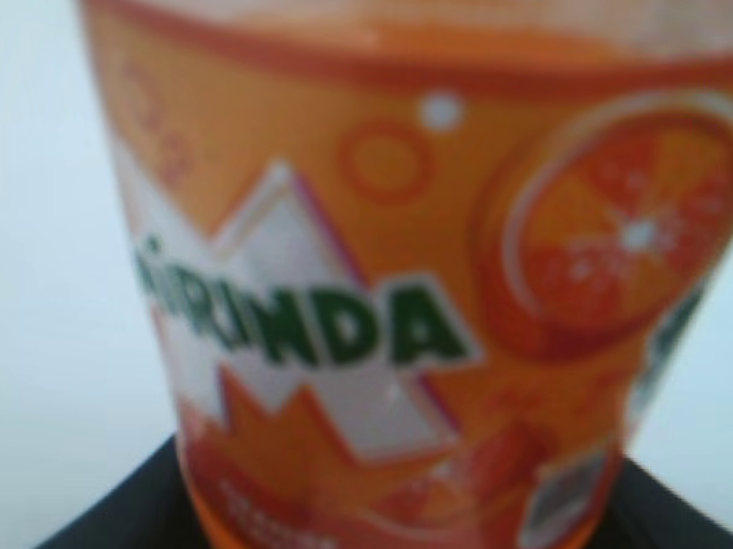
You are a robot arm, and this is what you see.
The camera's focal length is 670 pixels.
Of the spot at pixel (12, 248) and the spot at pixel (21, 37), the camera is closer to the spot at pixel (12, 248).
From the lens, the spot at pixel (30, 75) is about 35.8 cm away.
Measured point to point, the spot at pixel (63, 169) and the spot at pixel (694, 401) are 28.0 cm apart.
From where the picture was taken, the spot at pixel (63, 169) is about 31.2 cm away.
